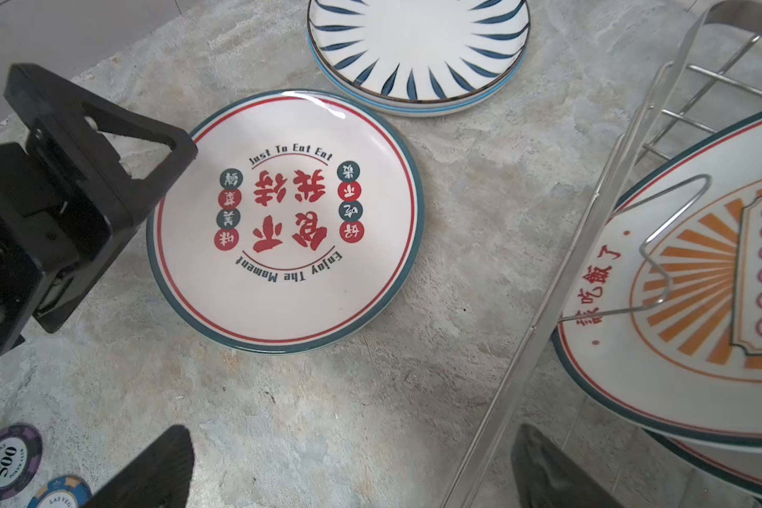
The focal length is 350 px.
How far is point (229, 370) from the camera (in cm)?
24.1
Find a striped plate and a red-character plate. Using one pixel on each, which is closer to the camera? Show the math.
Striped plate: at (418, 20), depth ≈ 33.5 cm
Red-character plate: at (289, 219), depth ≈ 26.7 cm
Comparison: 26.7 < 33.5
Answer: red-character plate
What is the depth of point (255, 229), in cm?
26.5
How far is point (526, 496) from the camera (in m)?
0.084
